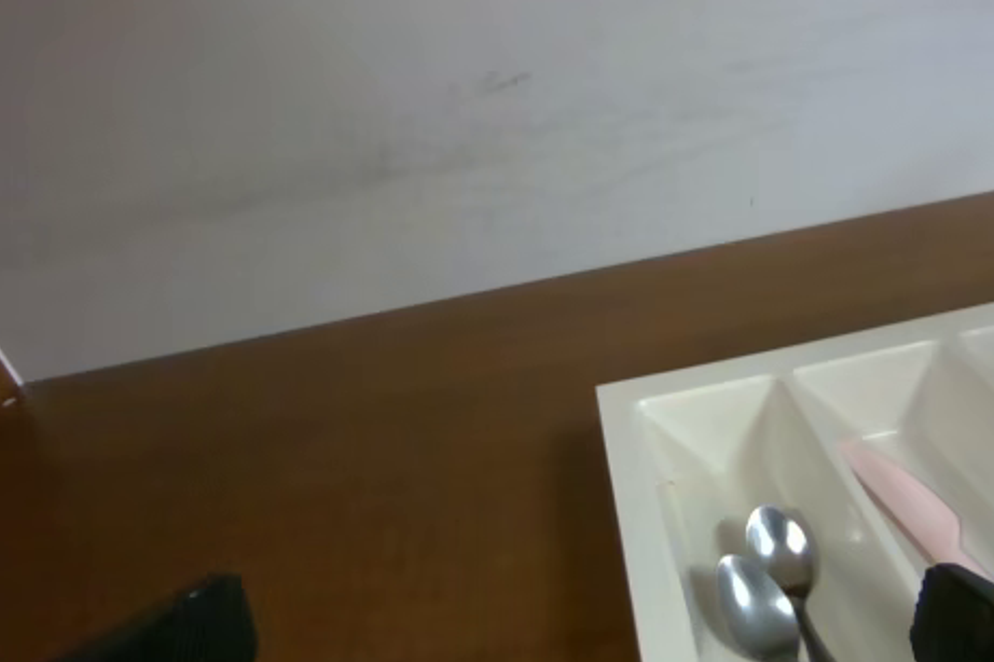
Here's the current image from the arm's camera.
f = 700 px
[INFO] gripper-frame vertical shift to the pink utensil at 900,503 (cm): down 12.7
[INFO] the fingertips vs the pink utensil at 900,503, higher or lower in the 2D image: lower
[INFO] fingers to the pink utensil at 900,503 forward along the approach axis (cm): 18.5
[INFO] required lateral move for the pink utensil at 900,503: right
